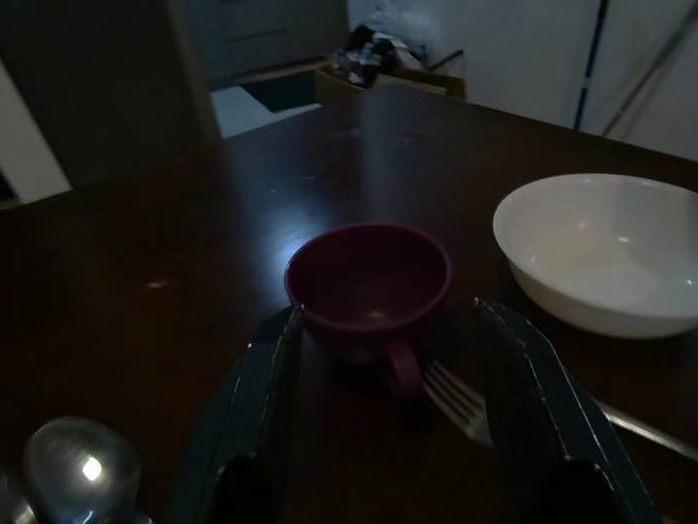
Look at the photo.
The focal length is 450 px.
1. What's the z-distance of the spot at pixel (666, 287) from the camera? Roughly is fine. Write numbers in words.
Twelve inches.
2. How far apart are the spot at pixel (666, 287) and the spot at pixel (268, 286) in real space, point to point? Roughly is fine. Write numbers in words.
Eleven inches.
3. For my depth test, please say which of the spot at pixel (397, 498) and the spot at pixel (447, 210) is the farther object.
The spot at pixel (447, 210).
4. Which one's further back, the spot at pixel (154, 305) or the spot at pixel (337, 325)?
The spot at pixel (154, 305).
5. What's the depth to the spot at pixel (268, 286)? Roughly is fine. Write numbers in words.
Fourteen inches.
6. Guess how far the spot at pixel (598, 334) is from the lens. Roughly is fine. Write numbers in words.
Ten inches.
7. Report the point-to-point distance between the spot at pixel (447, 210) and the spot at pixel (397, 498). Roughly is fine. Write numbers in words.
Eleven inches.
